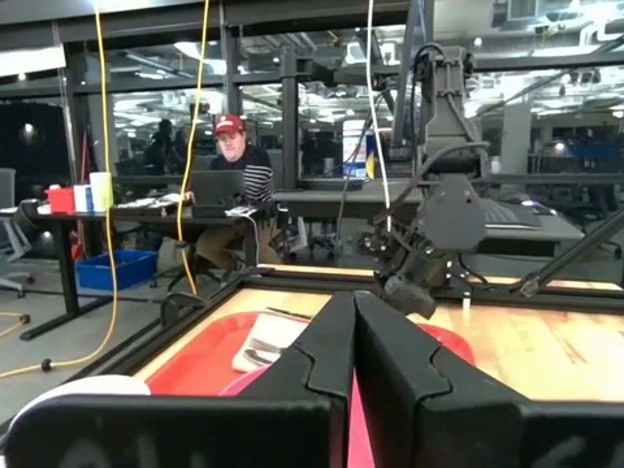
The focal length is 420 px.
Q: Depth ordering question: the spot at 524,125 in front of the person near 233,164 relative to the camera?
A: no
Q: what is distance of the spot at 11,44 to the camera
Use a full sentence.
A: The distance between the lens and the spot at 11,44 is 395 cm.
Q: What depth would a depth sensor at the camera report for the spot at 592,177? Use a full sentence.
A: The spot at 592,177 has a depth from the camera of 338 cm.
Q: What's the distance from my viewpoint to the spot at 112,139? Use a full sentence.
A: The camera depth at the spot at 112,139 is 399 cm.
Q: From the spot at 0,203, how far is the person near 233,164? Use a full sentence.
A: The person near 233,164 lies at a distance from the spot at 0,203 of about 234 cm.
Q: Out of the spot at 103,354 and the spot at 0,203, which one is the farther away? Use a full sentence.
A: Of the two, the spot at 103,354 and the spot at 0,203, the farther is the spot at 0,203.
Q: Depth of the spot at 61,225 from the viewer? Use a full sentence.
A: Along the camera's viewing axis, the spot at 61,225 is 279 cm out.
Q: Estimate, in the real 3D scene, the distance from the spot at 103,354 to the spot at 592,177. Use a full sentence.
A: The distance from the spot at 103,354 to the spot at 592,177 is 377 cm.
